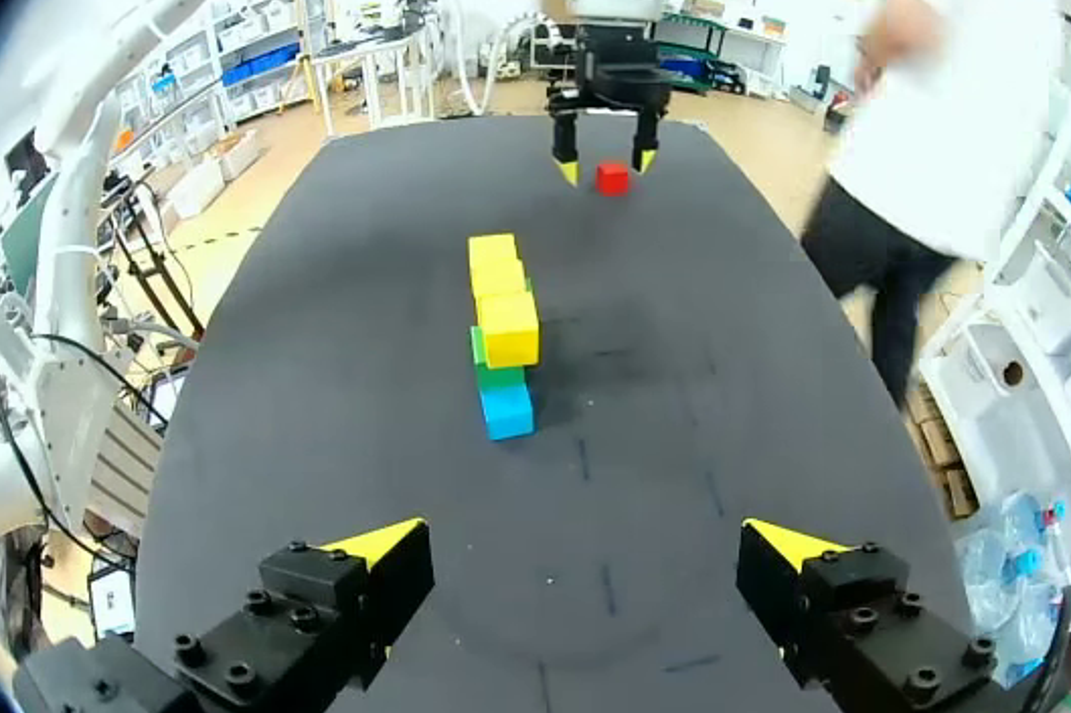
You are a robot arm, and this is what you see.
1. A gripper starting at the camera moves straight at a fixed speed. Which of the yellow cube located at (509, 319) or the red cube located at (612, 177) takes less time to reach?
[A] the red cube
[B] the yellow cube
[B]
2. If the two were slid sideways, each keeping its distance from the camera, until they overlapped in the picture, which of the yellow cube located at (509, 319) or the red cube located at (612, 177) would be partly hidden?
[A] the red cube
[B] the yellow cube
[A]
